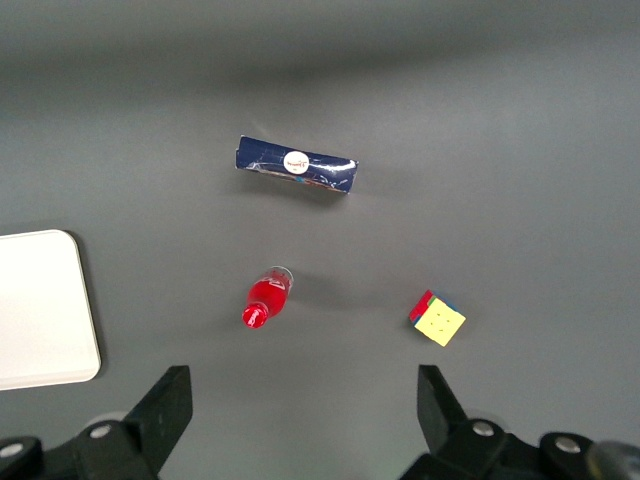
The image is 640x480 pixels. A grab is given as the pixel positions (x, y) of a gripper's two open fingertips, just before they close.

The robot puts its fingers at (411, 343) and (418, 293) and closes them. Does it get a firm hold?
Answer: No

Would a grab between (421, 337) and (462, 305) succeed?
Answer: Yes

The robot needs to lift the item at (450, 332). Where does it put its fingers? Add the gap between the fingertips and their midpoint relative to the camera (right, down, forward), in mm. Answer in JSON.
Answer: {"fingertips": [[420, 334], [445, 294]], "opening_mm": 76, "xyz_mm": [173, 120, 616]}

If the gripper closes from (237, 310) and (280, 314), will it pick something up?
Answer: Yes

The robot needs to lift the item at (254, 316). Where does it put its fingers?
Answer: [[238, 298], [281, 316]]

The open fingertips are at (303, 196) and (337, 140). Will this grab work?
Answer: Yes

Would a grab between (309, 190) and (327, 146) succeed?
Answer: Yes

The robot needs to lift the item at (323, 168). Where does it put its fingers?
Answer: [[293, 183], [301, 143]]

